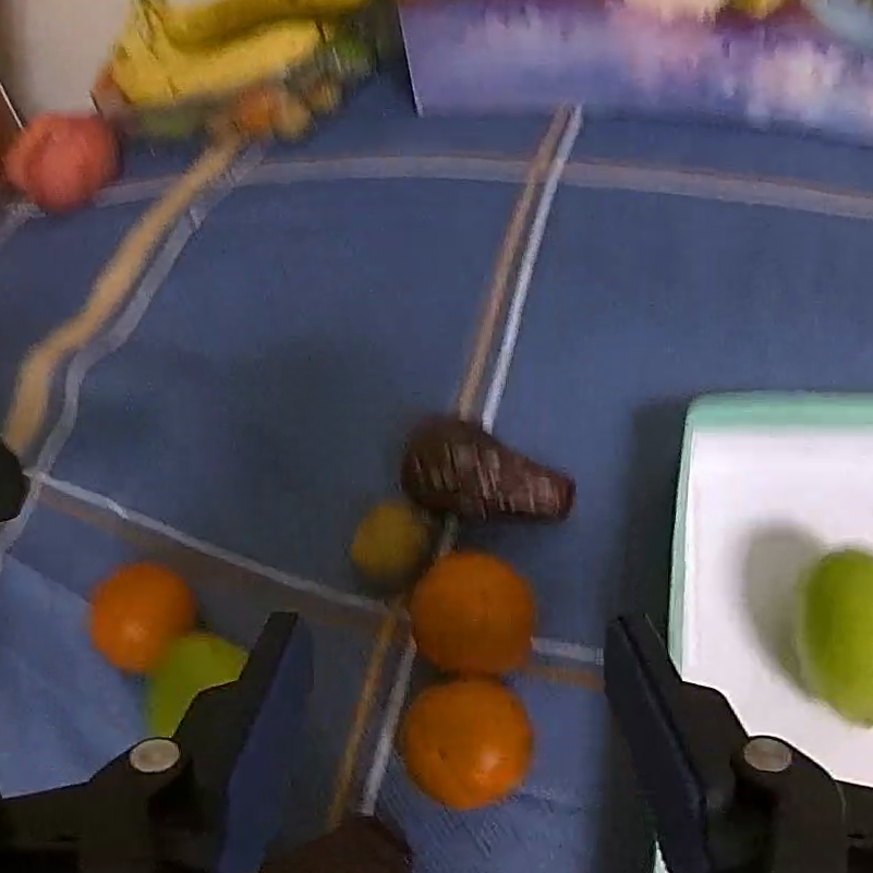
Q: Suppose a leash fixed at the camera lets a toy go as far as the green fruit at [862, 638] at most. Could the toy get to the small yellowish fruit at [389, 542]?
A: no
Q: To start with the rightmost of the two items in the image, which should the arm pick up, the small yellowish fruit at [389, 542] or the green fruit at [862, 638]?
A: the green fruit
Q: After the wrist spins the camera half a turn around its viewing axis, where would the scaly brown fruit at [479, 470] be relative to the green fruit at [862, 638]: right or left?
A: right
